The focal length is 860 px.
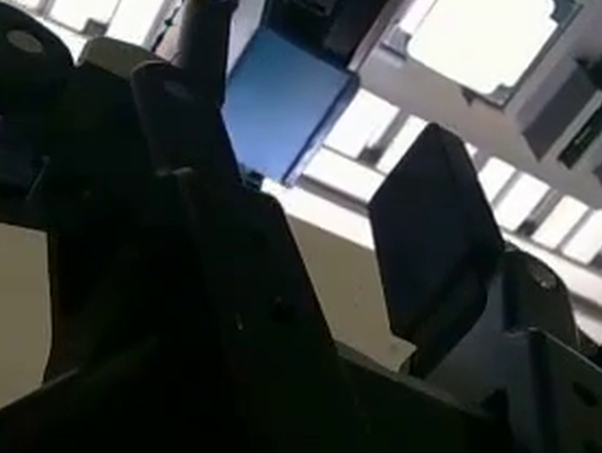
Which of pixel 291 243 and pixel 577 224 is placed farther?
pixel 577 224

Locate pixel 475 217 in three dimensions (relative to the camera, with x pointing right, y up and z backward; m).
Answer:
(0.026, 0.001, -0.131)

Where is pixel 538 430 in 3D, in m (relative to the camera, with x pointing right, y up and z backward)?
(0.024, -0.020, -0.089)

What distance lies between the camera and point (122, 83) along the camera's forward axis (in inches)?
4.46

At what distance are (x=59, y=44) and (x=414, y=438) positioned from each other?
0.064 m

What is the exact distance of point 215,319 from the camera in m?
0.079

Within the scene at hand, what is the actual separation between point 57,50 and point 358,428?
61 mm

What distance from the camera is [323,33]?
15.1 cm

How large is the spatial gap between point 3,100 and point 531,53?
0.245 metres

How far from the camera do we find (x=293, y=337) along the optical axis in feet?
0.269

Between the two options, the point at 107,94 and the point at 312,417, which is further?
the point at 107,94

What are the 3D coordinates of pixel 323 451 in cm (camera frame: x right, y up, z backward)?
(0.2, -1.8, -7.2)

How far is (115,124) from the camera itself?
10.6 centimetres

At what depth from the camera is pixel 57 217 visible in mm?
103

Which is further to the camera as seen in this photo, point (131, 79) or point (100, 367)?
point (131, 79)

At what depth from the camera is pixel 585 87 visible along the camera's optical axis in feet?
1.014

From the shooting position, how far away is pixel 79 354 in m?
0.099

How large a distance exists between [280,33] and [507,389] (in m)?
0.077

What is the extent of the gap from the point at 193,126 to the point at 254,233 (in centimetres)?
2.4

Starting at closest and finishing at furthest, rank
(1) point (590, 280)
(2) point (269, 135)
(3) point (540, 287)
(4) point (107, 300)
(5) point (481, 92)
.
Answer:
(4) point (107, 300)
(3) point (540, 287)
(2) point (269, 135)
(5) point (481, 92)
(1) point (590, 280)

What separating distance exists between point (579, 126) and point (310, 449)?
26.6 cm

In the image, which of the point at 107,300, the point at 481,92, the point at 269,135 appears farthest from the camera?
the point at 481,92

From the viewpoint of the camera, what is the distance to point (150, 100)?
11.0 centimetres
